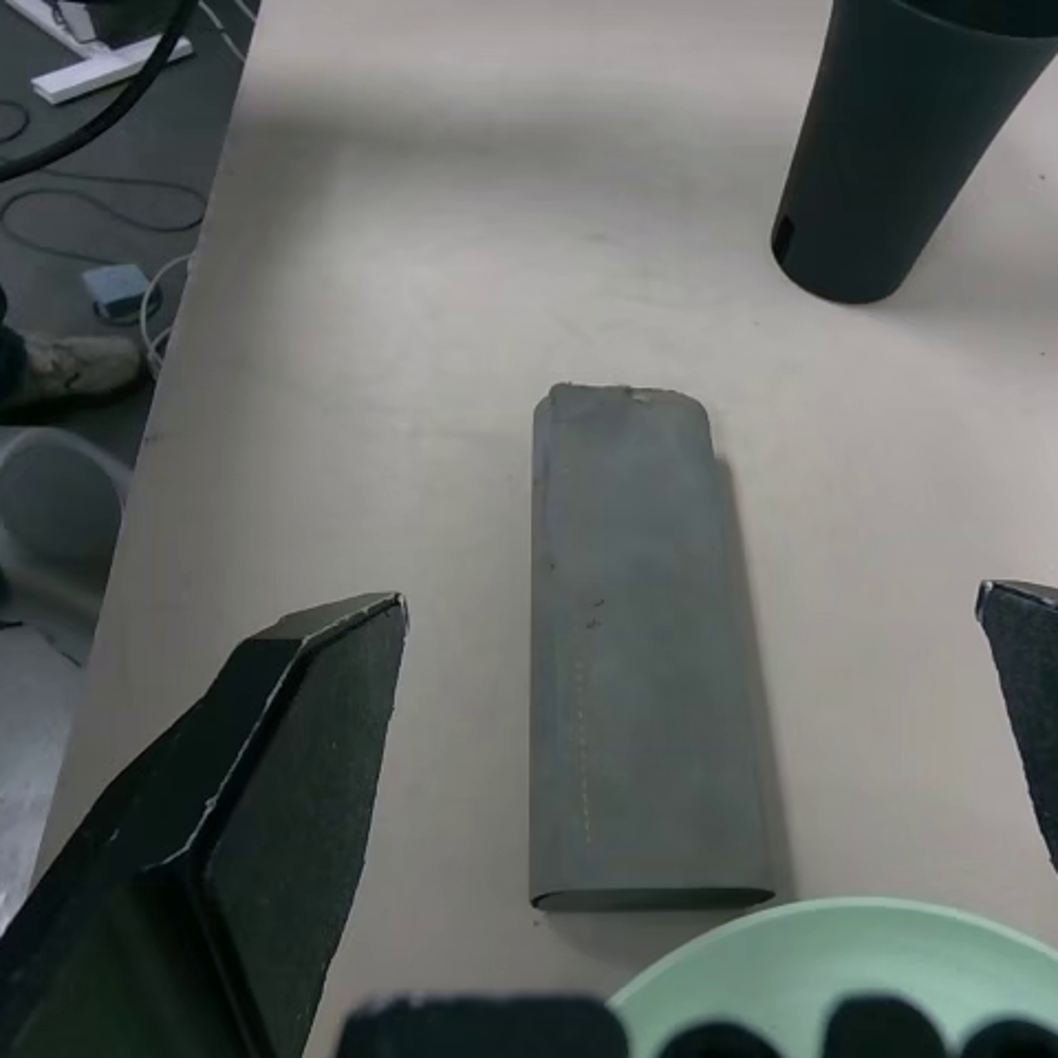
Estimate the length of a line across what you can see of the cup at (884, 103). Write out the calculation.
Actual size ~ 6.4 cm
Endpoints: (820, 58), (976, 167)
Size in the image = sqrt((976 - 820)**2 + (167 - 58)**2) = 190 px
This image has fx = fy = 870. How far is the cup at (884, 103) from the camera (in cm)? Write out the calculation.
Depth = focal length * actual size / size in the image = 870 * 6.4 / 190 = 29.3 cm
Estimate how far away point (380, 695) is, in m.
0.10
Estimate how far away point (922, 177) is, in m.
0.29
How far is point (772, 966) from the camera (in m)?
0.18
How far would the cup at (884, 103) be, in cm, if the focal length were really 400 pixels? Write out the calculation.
Depth = focal length * actual size / size in the image = 400 * 6.4 / 190 = 13.5 cm
